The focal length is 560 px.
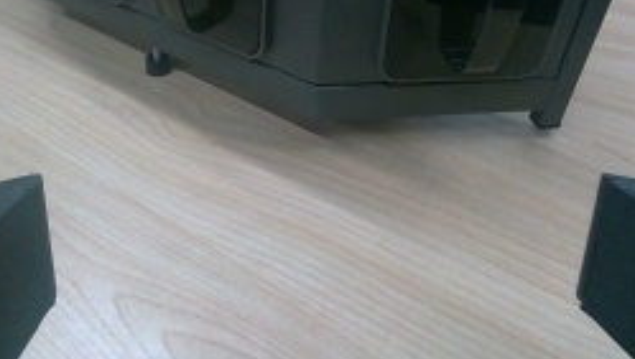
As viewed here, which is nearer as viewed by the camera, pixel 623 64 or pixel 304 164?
pixel 304 164

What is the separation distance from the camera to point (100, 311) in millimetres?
236

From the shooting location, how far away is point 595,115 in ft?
1.204

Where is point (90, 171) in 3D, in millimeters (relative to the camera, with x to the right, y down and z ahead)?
(-128, -4, 302)

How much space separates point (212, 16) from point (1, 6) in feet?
0.856

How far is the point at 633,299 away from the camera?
8.9 centimetres

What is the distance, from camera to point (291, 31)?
291 millimetres

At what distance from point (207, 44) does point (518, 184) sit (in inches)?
7.88

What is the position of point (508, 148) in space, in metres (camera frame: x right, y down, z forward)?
(0.112, -0.019, 0.338)

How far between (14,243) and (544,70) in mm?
313

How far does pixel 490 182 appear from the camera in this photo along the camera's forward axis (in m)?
0.316

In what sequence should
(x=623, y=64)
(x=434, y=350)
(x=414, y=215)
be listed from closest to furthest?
(x=434, y=350) < (x=414, y=215) < (x=623, y=64)

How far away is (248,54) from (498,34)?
13.5 cm

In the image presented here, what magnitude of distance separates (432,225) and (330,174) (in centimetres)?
6.2

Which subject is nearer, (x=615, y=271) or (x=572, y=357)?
(x=615, y=271)

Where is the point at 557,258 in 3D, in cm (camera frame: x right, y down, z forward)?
(11.3, 3.7, 27.6)

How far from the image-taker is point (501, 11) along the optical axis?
0.863 ft

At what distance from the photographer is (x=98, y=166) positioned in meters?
0.306

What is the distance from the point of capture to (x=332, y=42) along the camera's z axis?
0.294 m

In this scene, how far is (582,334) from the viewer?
24.5cm

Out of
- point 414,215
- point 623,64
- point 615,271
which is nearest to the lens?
point 615,271

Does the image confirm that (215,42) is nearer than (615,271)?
No

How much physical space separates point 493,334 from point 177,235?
150 mm
